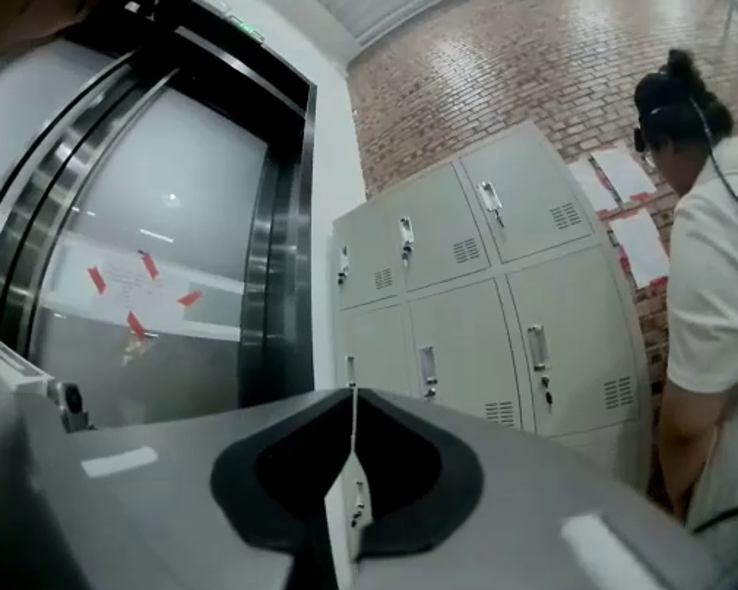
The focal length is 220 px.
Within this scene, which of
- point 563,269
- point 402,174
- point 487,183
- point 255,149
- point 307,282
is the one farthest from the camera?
point 402,174

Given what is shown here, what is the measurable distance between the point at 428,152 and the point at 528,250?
1.042 metres

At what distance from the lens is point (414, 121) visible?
4.287ft

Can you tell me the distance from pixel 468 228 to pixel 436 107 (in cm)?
128.7

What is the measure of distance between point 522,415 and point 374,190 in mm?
1416

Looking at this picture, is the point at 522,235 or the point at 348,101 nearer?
the point at 522,235

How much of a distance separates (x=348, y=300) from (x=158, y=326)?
0.645 m

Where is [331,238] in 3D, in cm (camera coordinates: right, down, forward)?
(-17.7, -26.3, 100.0)

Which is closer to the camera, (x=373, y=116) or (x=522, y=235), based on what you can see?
(x=522, y=235)

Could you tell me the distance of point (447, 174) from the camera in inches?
26.29

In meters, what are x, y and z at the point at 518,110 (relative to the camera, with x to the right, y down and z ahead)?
(0.870, -1.037, 0.885)

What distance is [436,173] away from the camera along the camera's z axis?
69.4cm

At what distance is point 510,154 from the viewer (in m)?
0.545

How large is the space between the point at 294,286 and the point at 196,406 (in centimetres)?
51.1

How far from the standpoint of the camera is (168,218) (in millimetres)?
587

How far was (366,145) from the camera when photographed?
1.547 meters

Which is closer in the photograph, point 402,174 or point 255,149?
point 255,149

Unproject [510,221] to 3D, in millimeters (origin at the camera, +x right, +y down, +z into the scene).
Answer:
(391, -197, 531)

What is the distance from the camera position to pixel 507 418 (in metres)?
0.452

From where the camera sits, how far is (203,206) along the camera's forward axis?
70.5 centimetres

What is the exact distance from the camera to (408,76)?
143.8 cm

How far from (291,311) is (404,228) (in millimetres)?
482

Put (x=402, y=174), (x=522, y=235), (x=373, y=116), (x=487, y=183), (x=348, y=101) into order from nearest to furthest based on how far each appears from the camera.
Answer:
1. (x=522, y=235)
2. (x=487, y=183)
3. (x=402, y=174)
4. (x=373, y=116)
5. (x=348, y=101)
